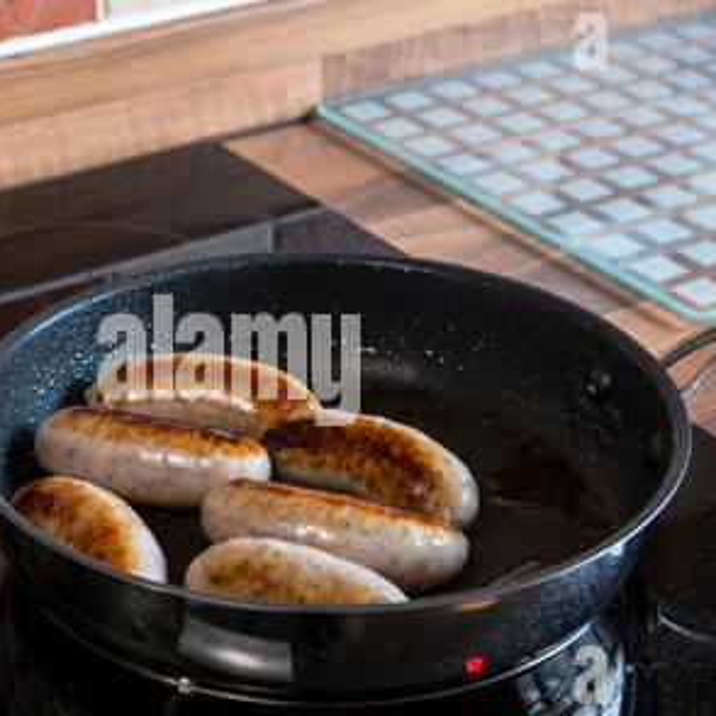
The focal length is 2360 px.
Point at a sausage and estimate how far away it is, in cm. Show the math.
Position in the image: (339, 529)
Opposite edges: (205, 498), (466, 556)
Apparent size = √((466 − 205)² + (556 − 498)²) = 267 px
Actual size ≈ 9.8 cm
Depth = focal length × actual size ÷ apparent size = 2360 × 9.8 ÷ 267 = 86.6 cm
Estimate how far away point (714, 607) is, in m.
0.898
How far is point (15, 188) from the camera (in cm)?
119.4
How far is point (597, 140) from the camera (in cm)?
123.8
